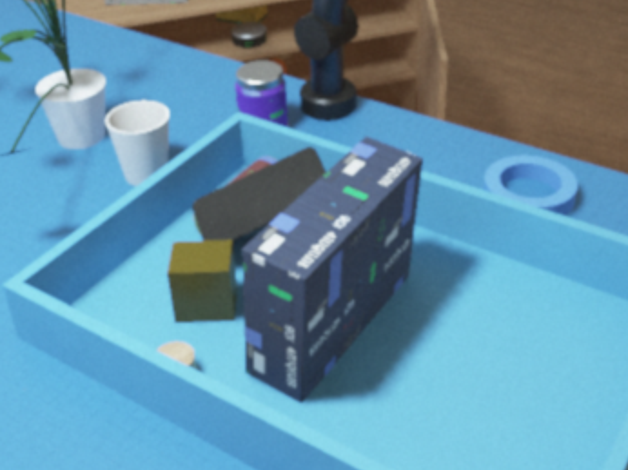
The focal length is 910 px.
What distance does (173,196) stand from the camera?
43.54 inches

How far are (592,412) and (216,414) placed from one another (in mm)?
351

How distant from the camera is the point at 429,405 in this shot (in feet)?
2.901

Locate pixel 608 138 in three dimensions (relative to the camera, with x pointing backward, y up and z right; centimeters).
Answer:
(-277.7, 29.5, 90.3)

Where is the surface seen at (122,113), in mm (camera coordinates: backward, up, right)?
(-1185, 160, -253)

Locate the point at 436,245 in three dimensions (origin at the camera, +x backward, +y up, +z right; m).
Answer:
(-1.071, -0.012, 0.144)

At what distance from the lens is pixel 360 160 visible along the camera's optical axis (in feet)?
3.006

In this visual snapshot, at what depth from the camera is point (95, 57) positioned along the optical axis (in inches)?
58.81

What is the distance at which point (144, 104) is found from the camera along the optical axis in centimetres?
118.9

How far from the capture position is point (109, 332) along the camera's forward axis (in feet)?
2.859

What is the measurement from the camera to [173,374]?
83.0cm

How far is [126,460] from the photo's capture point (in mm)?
849

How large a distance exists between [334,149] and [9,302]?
417mm

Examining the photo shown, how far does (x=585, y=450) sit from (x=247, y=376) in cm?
32.5

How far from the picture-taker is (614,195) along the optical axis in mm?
1143
